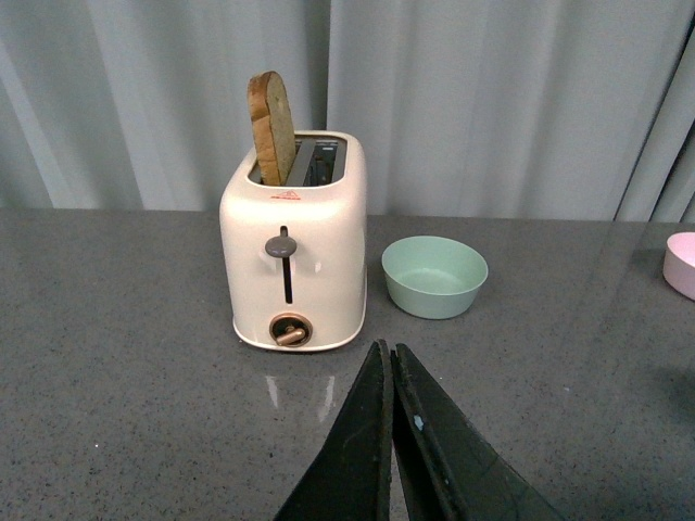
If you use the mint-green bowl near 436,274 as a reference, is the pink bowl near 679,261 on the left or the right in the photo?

right

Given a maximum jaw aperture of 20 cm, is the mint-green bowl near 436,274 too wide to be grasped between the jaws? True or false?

false

